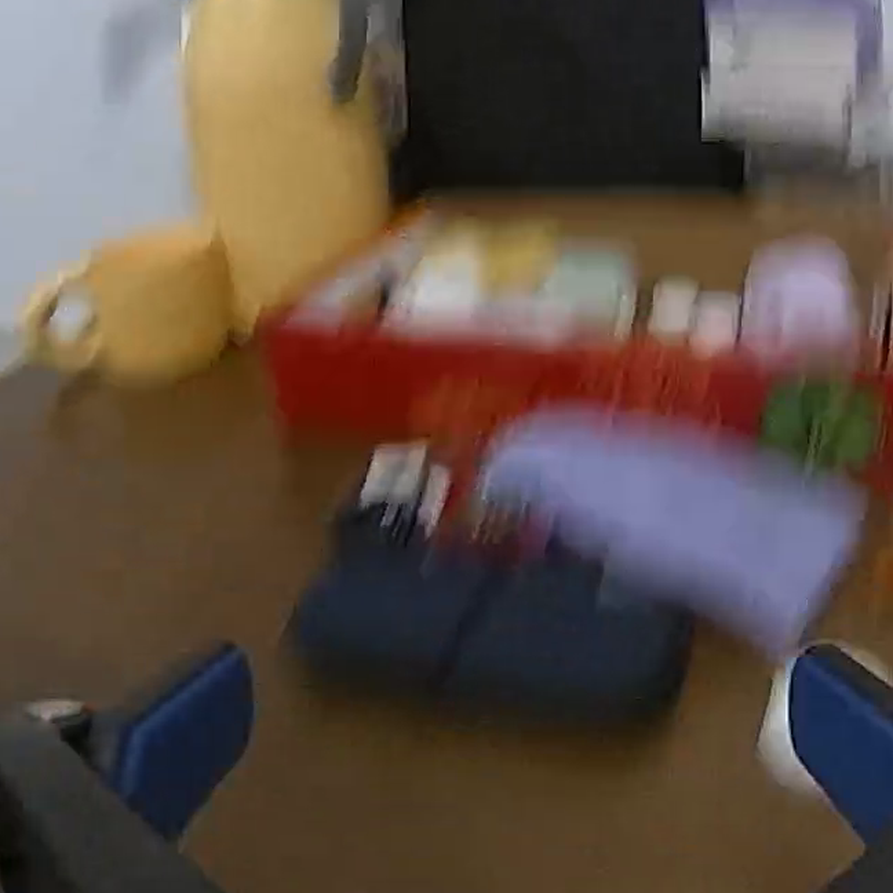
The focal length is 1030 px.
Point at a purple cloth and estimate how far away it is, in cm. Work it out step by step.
Pixel: (688, 527)
Edge pixels: (519, 422), (834, 584)
Size in pixels = sqrt((834 - 519)**2 + (584 - 422)**2) = 354 px
True size ~ 14.5 cm
Depth = focal length * true size / size in pixels = 1030 * 14.5 / 354 = 42.2 cm
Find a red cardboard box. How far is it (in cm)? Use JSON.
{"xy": [591, 389], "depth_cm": 47.6}
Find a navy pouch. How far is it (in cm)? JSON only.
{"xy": [495, 637], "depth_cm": 33.8}
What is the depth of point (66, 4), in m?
0.99
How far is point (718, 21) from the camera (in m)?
0.61
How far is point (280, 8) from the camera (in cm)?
61.2
